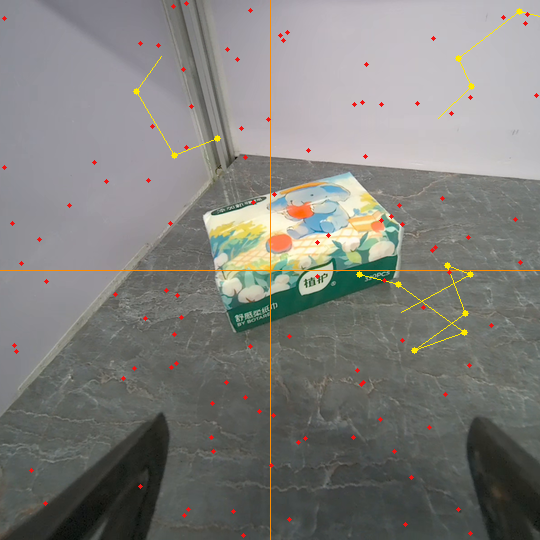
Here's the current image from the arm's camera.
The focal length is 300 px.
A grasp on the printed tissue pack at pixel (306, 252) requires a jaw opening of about 3.8 in.
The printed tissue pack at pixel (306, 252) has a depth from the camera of 8.5 in.
